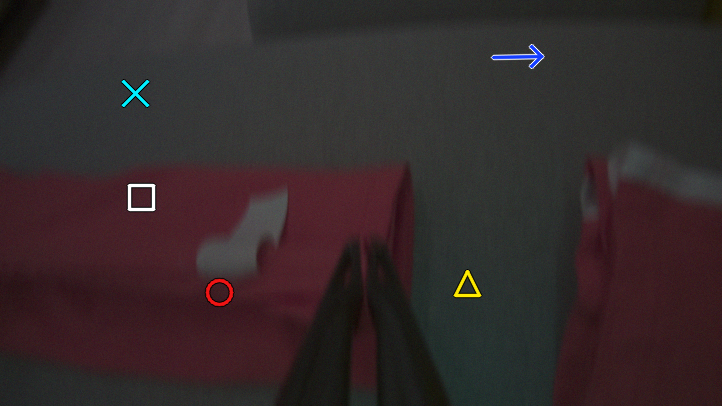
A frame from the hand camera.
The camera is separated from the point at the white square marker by 17.5 cm.
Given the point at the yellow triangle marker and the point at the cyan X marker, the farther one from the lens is the point at the cyan X marker.
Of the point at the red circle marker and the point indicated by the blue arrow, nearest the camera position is the point at the red circle marker.
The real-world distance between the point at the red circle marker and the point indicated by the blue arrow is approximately 24.6 cm.
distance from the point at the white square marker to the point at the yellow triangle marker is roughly 20.4 cm
